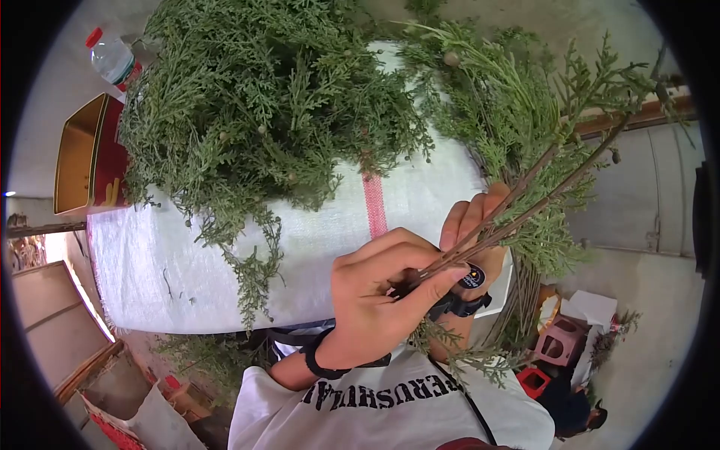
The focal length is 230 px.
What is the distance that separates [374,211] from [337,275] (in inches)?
8.20

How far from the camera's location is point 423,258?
0.508ft

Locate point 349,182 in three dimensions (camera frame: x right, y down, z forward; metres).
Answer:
(-0.015, -0.058, 0.346)

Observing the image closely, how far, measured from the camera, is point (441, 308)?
267mm

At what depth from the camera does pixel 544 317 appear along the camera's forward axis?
1304 mm

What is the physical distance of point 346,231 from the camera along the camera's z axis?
1.135ft

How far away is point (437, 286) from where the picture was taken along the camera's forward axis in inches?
6.05

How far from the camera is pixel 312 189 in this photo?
0.309 m

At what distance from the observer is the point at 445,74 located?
349mm

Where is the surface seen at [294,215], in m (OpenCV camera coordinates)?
(-0.095, -0.007, 0.329)

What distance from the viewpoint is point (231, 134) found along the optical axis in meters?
0.160

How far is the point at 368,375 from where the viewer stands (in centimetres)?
29.9

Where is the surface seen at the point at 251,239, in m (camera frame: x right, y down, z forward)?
(-0.159, 0.028, 0.314)

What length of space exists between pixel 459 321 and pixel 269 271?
28.1cm

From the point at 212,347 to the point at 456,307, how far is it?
2.332 feet
